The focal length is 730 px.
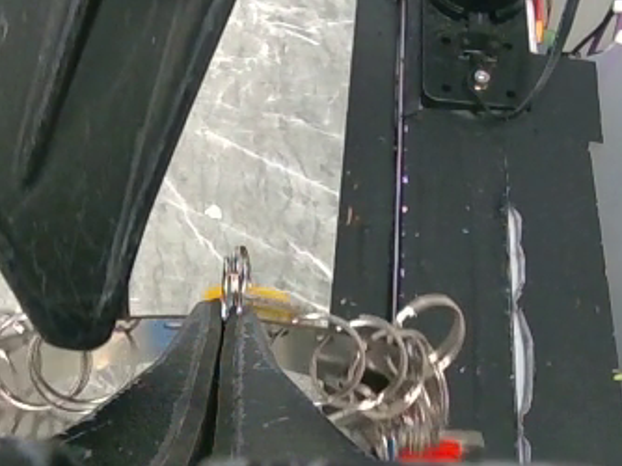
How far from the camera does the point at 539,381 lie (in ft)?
1.27

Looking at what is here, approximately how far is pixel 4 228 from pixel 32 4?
0.04 m

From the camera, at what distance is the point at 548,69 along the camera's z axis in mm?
457

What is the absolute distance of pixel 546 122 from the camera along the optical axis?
466mm

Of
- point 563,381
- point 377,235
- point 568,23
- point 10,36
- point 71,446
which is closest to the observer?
point 71,446

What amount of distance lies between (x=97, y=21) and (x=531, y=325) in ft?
1.08

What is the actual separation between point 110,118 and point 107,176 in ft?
0.03

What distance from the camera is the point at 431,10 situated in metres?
0.49

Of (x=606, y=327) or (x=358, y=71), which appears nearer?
(x=606, y=327)

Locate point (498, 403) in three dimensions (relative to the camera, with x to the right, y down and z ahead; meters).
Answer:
(0.095, 0.087, 0.380)

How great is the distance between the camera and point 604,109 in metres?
0.47

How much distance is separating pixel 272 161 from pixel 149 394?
1.172ft

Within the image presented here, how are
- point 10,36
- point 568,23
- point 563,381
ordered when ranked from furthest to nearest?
point 568,23
point 563,381
point 10,36

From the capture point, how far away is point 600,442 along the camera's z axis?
14.68 inches

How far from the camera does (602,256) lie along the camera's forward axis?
42.4 centimetres

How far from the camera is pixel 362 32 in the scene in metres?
0.50

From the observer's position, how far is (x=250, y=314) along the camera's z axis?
0.455 ft

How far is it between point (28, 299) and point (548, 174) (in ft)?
1.24

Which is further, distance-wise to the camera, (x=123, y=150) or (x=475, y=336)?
(x=475, y=336)

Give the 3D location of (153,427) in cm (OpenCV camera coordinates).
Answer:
(-1.8, 2.3, 8.4)

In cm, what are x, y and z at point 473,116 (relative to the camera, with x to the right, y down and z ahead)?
(10.1, -7.3, 46.6)

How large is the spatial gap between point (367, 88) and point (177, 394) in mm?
403

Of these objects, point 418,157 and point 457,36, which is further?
point 457,36
